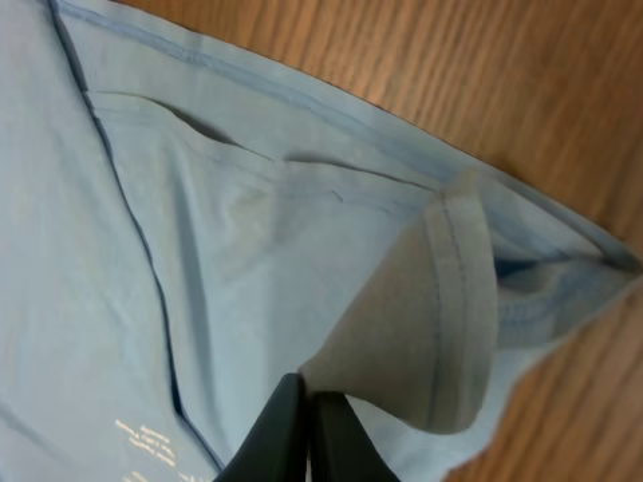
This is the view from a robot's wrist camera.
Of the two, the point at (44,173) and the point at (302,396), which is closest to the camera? point at (302,396)
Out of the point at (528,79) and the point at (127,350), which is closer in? point at (528,79)
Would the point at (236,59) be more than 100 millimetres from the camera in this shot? Yep.
